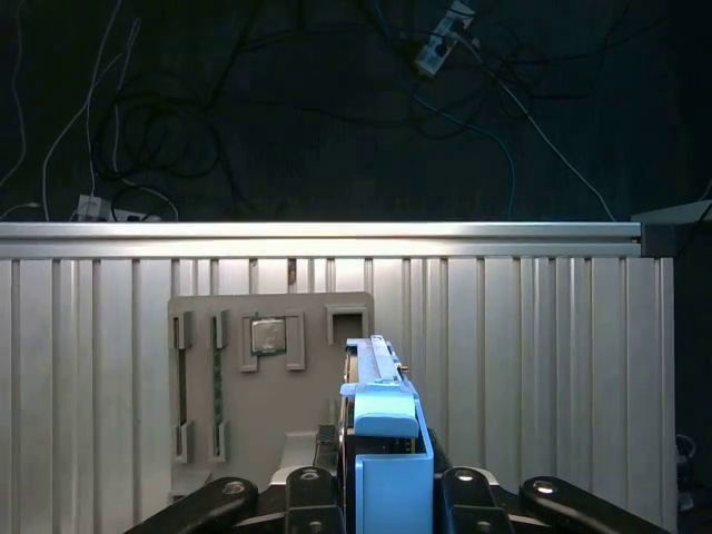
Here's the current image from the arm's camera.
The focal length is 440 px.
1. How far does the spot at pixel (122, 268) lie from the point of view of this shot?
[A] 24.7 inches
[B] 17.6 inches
B
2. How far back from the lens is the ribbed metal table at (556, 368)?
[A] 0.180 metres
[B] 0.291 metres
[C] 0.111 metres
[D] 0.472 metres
D
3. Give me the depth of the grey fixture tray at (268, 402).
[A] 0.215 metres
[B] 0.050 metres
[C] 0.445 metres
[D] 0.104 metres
C
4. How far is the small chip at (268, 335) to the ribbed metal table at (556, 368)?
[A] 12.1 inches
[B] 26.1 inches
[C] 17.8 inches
A
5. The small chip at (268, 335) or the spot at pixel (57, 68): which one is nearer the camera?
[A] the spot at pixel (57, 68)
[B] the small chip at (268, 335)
B
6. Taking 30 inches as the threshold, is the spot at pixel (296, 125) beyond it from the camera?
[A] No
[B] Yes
B
